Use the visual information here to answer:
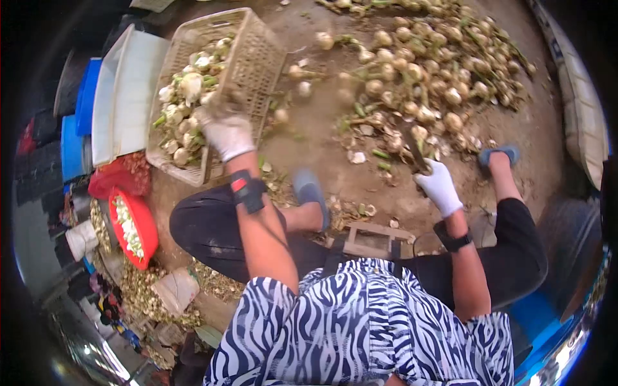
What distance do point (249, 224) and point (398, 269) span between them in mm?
326

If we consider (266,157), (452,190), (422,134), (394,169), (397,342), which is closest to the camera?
(397,342)

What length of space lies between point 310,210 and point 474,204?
61.1 cm

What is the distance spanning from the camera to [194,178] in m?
0.484

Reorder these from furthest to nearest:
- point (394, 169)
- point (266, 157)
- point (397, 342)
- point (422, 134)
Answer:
1. point (266, 157)
2. point (394, 169)
3. point (422, 134)
4. point (397, 342)

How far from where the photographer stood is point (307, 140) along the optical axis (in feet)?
2.146

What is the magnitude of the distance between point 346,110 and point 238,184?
437 millimetres

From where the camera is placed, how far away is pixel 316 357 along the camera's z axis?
6.09 inches

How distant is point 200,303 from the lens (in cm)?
116.8

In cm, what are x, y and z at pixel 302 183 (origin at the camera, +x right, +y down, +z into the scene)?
(-4.0, -7.2, 65.9)

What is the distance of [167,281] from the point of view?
0.876m

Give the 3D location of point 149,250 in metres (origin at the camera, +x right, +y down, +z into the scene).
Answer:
(-1.262, 0.355, 1.101)

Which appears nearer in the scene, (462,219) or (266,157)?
(462,219)

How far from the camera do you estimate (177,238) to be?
1.116ft

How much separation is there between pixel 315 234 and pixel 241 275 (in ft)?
1.288

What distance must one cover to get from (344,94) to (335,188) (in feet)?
1.033

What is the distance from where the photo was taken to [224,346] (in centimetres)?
14.8

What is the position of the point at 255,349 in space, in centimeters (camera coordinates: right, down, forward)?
(-6.1, 14.8, 15.6)

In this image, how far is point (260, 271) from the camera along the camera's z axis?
1.041 feet

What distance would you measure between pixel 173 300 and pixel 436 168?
136.2 centimetres

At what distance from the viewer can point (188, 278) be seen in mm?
1010

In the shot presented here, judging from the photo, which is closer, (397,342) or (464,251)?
(397,342)
